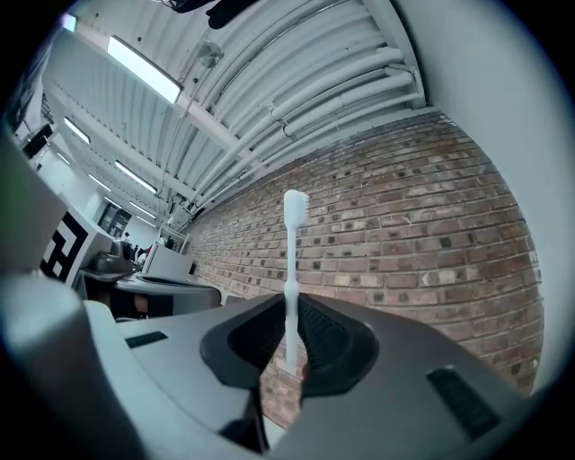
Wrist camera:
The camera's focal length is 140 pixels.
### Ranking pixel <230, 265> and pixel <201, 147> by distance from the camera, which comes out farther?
pixel <201, 147>

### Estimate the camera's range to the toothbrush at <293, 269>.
11.8 cm

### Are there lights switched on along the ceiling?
Yes, several are lit.

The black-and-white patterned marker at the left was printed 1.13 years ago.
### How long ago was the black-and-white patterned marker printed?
It was printed 1.13 years ago.

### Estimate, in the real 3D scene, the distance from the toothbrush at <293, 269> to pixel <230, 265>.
106.0 cm

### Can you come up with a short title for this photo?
Gripper in an Industrial-Style Room

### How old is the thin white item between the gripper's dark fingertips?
The photo can't show its age.

